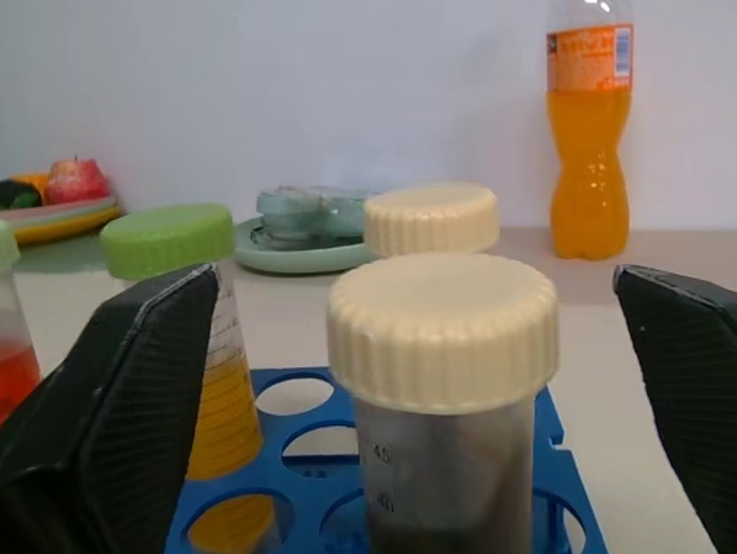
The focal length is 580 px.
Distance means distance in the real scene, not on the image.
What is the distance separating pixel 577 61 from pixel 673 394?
1.257ft

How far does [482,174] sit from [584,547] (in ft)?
1.542

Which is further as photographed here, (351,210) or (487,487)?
(351,210)

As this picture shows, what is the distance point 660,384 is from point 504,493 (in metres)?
0.029

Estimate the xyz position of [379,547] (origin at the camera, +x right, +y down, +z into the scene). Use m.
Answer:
(0.002, 0.045, 0.098)

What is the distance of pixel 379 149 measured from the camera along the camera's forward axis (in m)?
0.605

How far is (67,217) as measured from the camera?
667 millimetres

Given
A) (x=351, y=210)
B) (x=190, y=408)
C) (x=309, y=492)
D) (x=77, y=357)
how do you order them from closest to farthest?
(x=77, y=357), (x=190, y=408), (x=309, y=492), (x=351, y=210)

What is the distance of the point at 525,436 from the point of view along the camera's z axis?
0.292 feet

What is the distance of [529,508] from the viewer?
98 mm

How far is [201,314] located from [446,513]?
0.049 m

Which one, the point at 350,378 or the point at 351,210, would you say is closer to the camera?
the point at 350,378

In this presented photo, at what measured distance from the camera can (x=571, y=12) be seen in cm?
40.8

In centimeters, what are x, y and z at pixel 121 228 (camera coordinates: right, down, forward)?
(-6.4, -1.3, 14.7)

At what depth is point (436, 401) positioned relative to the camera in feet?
0.253

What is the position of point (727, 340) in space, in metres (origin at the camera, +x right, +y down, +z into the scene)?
(0.044, 0.008, 0.071)

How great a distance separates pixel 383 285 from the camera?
88 mm

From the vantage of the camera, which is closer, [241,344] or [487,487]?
[487,487]

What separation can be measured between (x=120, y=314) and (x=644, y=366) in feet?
0.262

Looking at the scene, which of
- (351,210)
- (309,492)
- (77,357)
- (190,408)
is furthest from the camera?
(351,210)

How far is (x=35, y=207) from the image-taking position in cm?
66.1

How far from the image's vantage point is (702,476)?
79 millimetres
